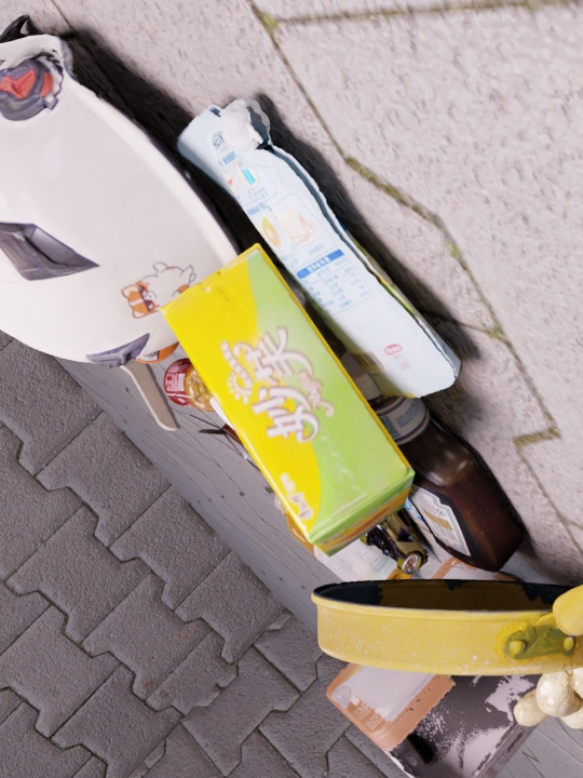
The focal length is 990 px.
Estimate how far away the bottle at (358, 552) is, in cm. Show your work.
Edge pixels: (287, 518), (410, 576)
Physical span ≈ 15.7 cm
Span in the image = √((410 - 287)² + (576 - 518)²) = 136 px
Depth = focal length · physical span / span in the image = 990 · 15.7 / 136 = 114.3 cm
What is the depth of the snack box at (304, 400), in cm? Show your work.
Edge pixels: (207, 276), (373, 526)
Physical span ≈ 18.9 cm
Span in the image = √((373 - 207)² + (526 - 276)²) = 300 px
Depth = focal length · physical span / span in the image = 990 · 18.9 / 300 = 62.4 cm
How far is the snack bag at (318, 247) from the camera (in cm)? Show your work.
Edge pixels: (203, 110), (443, 391)
Physical span ≈ 20.1 cm
Span in the image = √((443 - 203)² + (391 - 110)²) = 370 px
Depth = focal length · physical span / span in the image = 990 · 20.1 / 370 = 53.8 cm
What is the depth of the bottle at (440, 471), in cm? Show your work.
Edge pixels: (348, 352), (489, 571)
Physical span ≈ 17.6 cm
Span in the image = √((489 - 348)² + (571 - 352)²) = 260 px
Depth = focal length · physical span / span in the image = 990 · 17.6 / 260 = 67.0 cm
